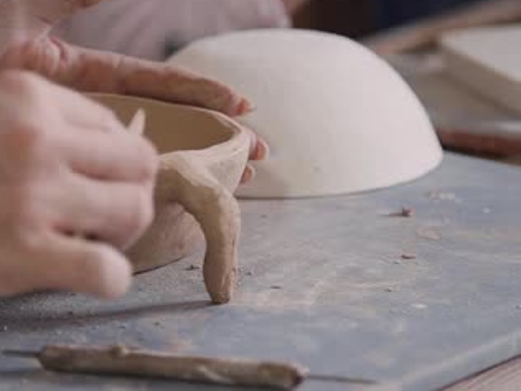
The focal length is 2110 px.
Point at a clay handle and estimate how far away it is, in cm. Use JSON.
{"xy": [208, 216], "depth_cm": 89.2}
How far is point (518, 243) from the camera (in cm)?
98.8
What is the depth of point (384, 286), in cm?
92.5
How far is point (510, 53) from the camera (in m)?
1.335
